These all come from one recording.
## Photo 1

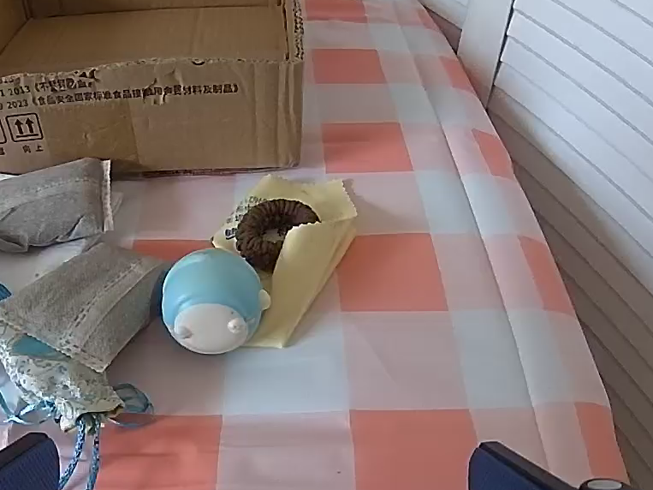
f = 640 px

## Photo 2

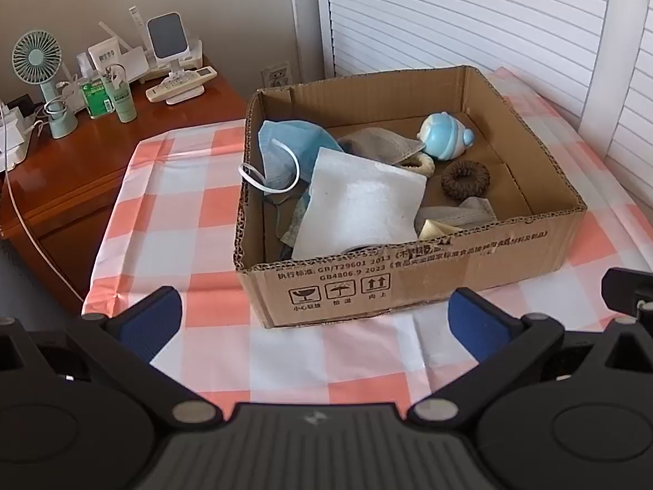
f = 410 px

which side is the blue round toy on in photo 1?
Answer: Left
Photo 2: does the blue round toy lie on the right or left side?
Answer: Right
